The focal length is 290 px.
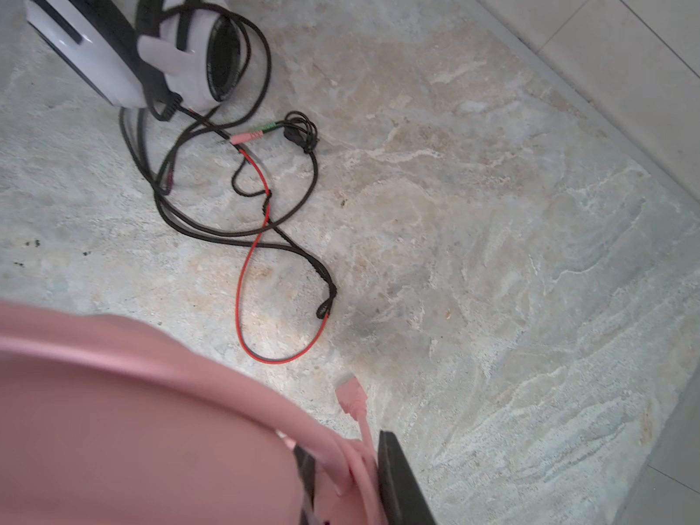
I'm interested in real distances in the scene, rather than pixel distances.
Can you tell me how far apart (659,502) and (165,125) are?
2.584ft

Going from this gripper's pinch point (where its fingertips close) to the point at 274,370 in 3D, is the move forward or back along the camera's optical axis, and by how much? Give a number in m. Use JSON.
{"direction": "forward", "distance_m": 0.237}

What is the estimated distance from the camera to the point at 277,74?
34.6 centimetres

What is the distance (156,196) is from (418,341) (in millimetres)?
328

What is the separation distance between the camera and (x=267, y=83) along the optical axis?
34.2 cm

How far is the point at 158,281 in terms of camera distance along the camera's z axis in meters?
0.317

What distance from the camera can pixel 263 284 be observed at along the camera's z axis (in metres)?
0.332

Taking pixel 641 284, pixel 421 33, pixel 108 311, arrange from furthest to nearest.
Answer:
pixel 641 284 → pixel 421 33 → pixel 108 311

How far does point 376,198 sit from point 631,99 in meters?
0.349

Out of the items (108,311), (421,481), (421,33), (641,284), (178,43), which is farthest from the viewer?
(641,284)

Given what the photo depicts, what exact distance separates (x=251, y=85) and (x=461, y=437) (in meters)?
0.461

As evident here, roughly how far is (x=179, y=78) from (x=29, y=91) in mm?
189

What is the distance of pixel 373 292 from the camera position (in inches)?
13.70

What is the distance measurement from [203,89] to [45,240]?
223 millimetres

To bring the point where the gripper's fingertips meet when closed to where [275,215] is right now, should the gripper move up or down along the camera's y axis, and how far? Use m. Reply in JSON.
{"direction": "up", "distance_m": 0.105}

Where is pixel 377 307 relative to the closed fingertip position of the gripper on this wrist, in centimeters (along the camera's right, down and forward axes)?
(3.4, -0.5, 25.7)

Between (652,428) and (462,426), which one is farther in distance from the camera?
(652,428)

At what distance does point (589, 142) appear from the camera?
39.7 cm

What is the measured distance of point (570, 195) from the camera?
1.278 feet

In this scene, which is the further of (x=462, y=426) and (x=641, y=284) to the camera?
(x=641, y=284)

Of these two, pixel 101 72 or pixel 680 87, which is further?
pixel 680 87

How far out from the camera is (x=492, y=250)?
1.217ft

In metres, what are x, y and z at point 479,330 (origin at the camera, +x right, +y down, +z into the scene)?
(0.160, 0.081, 0.363)

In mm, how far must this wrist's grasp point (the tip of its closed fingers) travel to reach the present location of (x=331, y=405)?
264

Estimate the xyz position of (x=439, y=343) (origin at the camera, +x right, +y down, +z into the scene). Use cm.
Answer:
(10.9, 9.4, 35.6)

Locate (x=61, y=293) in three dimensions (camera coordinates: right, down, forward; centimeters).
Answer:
(-30.2, 3.0, 30.3)

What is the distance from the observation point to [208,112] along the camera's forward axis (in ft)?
1.062
